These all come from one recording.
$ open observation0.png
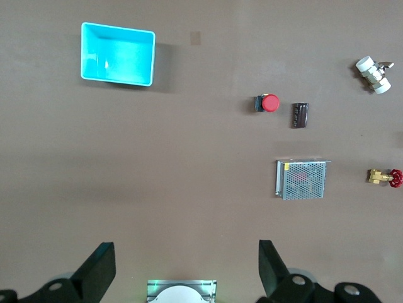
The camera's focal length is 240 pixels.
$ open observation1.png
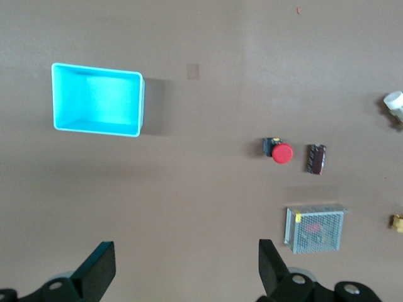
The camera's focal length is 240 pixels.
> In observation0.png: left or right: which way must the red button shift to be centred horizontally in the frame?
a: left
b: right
a
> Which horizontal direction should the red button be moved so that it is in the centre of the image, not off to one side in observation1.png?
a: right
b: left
b
